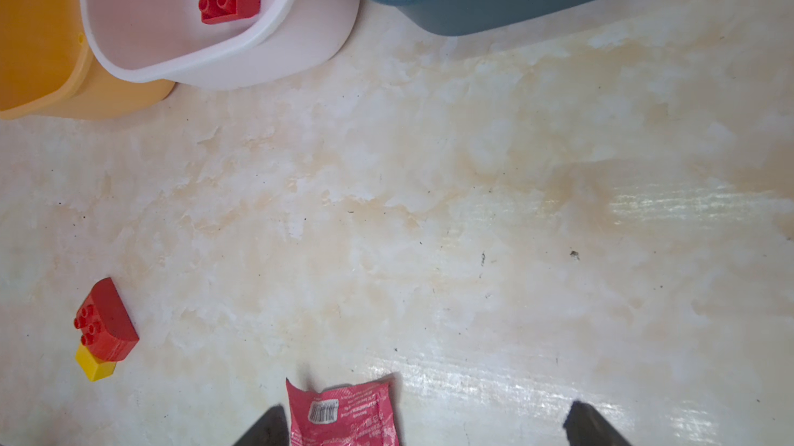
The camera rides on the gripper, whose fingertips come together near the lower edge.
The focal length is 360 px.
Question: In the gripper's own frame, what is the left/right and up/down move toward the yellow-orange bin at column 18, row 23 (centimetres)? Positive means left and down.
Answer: +33.1, -8.9

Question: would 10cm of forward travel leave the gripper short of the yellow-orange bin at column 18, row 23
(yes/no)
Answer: Yes

